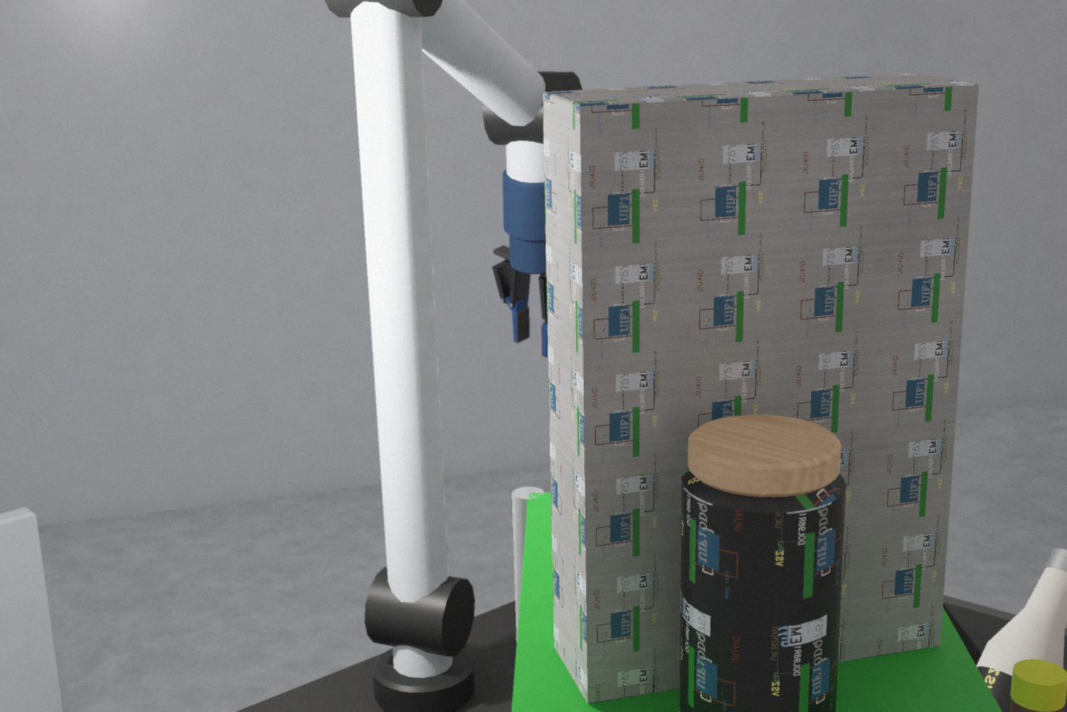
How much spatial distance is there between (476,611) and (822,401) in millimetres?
2394

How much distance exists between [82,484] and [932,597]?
3.090 m

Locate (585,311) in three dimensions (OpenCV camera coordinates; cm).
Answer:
(2.3, -2.0, 60.8)

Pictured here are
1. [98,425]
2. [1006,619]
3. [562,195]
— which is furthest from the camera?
[98,425]

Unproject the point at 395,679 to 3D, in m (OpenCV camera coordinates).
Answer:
(-0.133, 0.312, 1.327)

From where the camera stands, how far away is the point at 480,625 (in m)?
1.501

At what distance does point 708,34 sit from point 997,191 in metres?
1.024

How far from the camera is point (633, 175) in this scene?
0.596 m

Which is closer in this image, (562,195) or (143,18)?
(562,195)

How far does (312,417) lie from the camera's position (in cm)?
359.1

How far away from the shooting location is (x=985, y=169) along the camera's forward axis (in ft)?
12.919

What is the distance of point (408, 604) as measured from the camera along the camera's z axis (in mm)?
1306

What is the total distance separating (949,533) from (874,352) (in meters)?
2.816

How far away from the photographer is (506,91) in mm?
1324

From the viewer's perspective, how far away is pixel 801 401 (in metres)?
0.649

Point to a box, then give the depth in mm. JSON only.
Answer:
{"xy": [750, 313], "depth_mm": 629}

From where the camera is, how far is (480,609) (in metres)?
2.978

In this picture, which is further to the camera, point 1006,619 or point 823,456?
point 1006,619
